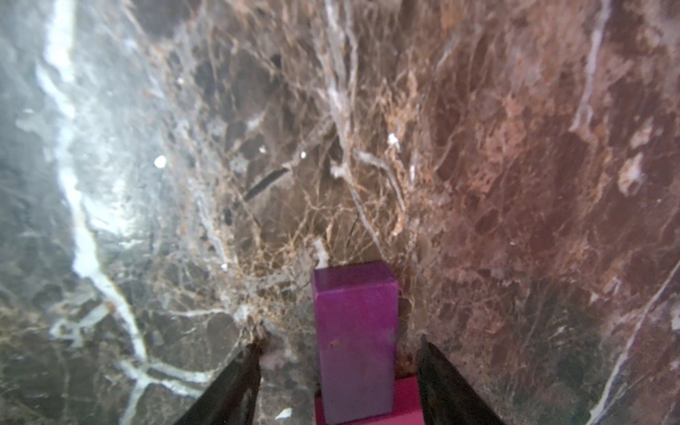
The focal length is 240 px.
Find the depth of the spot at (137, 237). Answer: 76 mm
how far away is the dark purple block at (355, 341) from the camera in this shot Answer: 85 mm
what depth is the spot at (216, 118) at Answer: 69 mm
